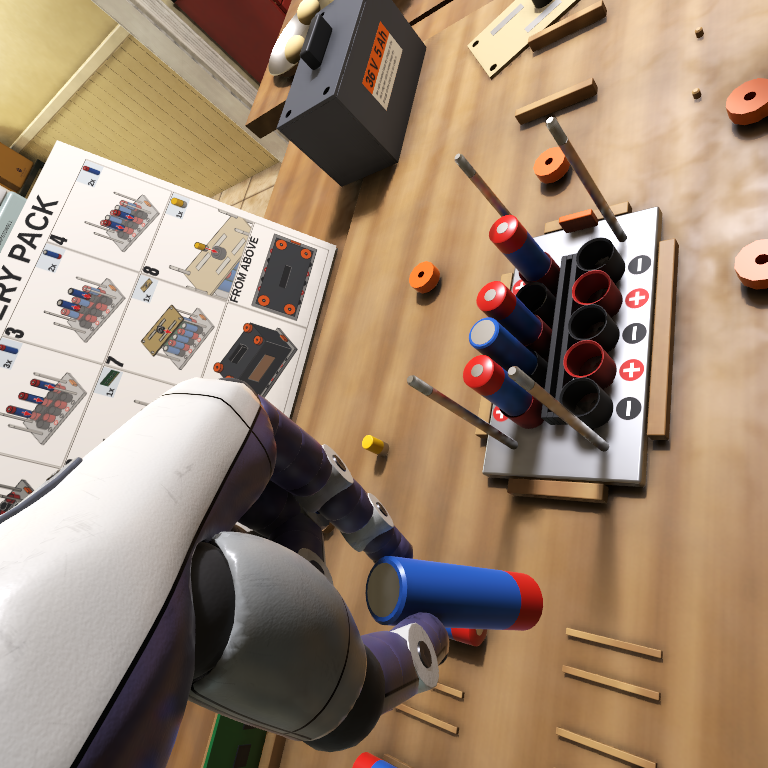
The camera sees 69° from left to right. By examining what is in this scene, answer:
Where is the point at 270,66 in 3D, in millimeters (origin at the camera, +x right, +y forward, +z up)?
(-200, 983, 561)

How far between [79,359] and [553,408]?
442 mm

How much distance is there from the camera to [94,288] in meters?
0.540

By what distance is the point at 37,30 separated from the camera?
2.475 meters

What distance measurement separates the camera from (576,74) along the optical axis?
0.485 m

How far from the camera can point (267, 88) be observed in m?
0.998

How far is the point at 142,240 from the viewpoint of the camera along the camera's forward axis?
56.7 cm

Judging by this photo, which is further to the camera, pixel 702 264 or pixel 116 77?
pixel 116 77

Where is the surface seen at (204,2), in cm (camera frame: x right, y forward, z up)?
(-70.8, 219.5, 150.5)

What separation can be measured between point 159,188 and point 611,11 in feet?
1.518

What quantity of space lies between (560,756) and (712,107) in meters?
0.421

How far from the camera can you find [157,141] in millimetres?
2997

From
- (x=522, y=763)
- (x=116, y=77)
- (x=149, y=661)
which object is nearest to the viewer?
(x=149, y=661)

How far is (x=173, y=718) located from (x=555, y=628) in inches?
11.46

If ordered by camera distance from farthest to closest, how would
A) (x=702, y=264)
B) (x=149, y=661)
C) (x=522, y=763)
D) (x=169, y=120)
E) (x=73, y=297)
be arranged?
(x=169, y=120), (x=73, y=297), (x=702, y=264), (x=522, y=763), (x=149, y=661)

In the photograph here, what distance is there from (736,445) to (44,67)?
337.9 centimetres

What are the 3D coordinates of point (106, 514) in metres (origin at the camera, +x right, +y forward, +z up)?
(-0.042, 0.084, -0.020)

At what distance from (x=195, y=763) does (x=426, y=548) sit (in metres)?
0.296

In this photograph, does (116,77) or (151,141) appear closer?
(116,77)

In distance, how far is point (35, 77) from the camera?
2.756 metres

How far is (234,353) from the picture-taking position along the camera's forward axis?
57.0cm

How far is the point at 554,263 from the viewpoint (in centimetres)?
38.7

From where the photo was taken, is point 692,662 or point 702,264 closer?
point 692,662
